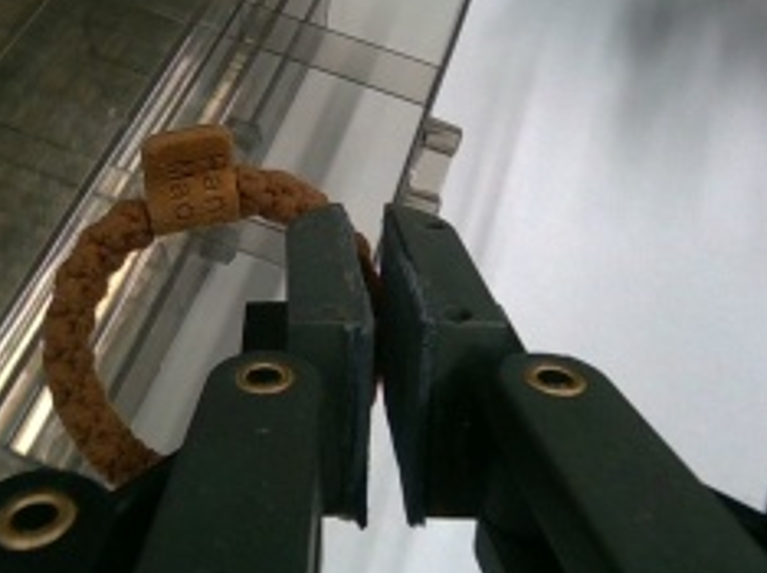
how wide the square bead is?
Around 0.5 in across.

How much distance separates the camera from the square bead?
Roughly 4.0 in from the viewpoint.

